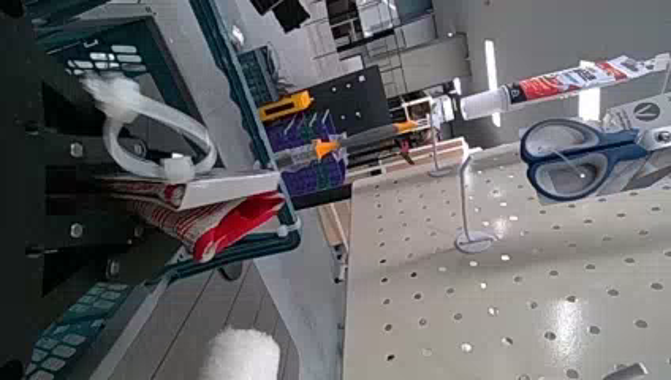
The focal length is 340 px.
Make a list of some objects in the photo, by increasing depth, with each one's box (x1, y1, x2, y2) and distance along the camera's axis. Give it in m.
1. white fluffy object: [199, 328, 280, 380]; 0.175 m
2. teal plastic basket: [25, 283, 130, 380]; 0.219 m
3. blue scissors: [521, 119, 650, 201]; 0.280 m
4. red and white tube: [461, 54, 671, 120]; 0.409 m

